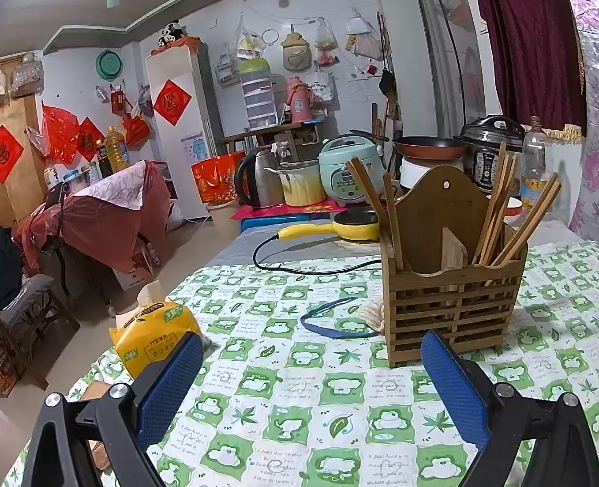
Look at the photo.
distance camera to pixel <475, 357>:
23.6 cm
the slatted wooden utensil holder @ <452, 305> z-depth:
22.7 cm
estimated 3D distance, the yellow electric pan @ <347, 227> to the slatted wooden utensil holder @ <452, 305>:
39.8 cm
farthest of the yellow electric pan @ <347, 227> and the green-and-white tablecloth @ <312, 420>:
the yellow electric pan
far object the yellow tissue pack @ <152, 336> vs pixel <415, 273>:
the yellow tissue pack @ <152, 336>
